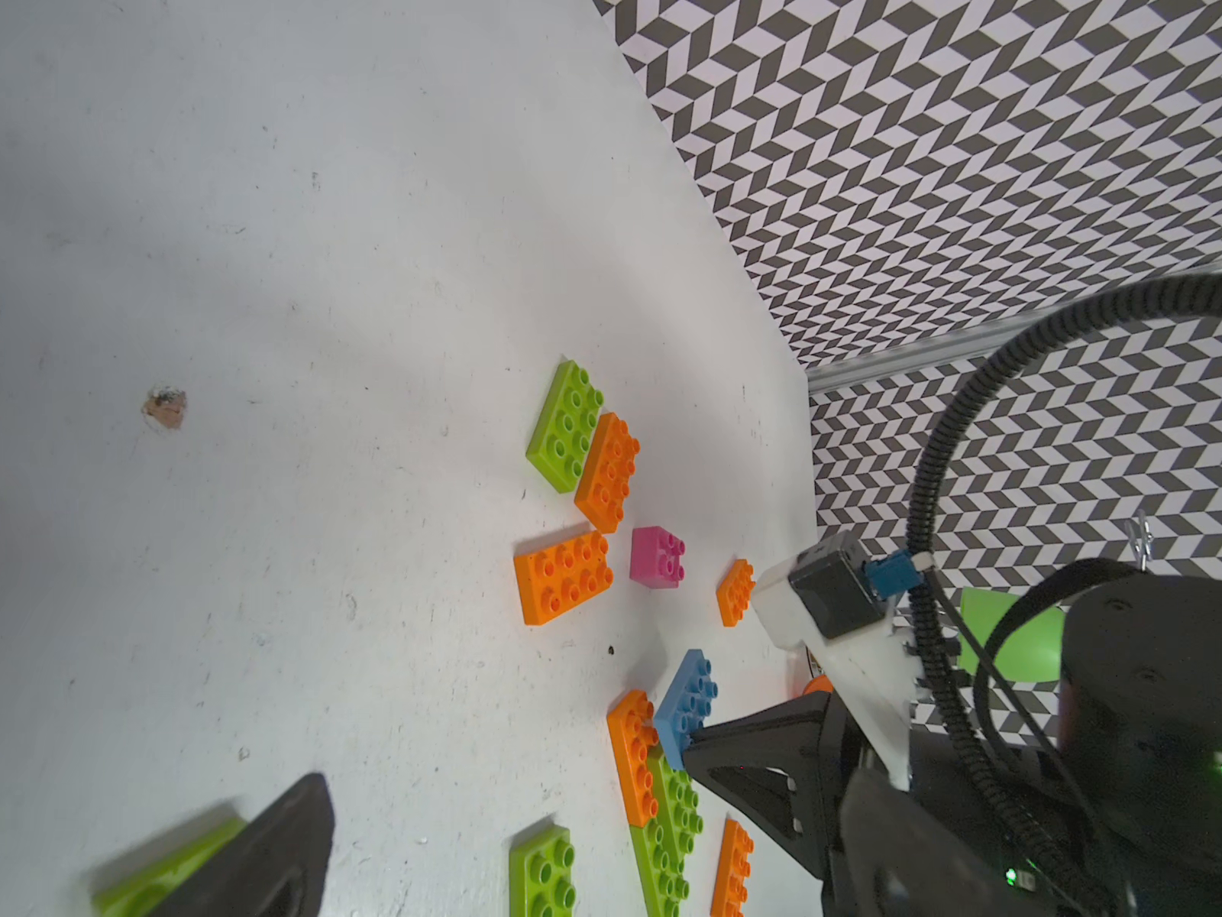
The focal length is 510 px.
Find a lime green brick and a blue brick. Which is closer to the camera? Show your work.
Lime green brick: pixel (556, 453), depth ~ 26.4 cm
Blue brick: pixel (683, 708), depth ~ 30.8 cm
Comparison: 26.4 < 30.8
Answer: lime green brick
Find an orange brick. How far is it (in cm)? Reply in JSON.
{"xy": [567, 575], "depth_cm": 26.3}
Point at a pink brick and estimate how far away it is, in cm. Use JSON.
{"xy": [658, 549], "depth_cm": 32.8}
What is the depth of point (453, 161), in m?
0.243
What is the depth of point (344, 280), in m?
0.191
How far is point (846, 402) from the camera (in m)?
0.851
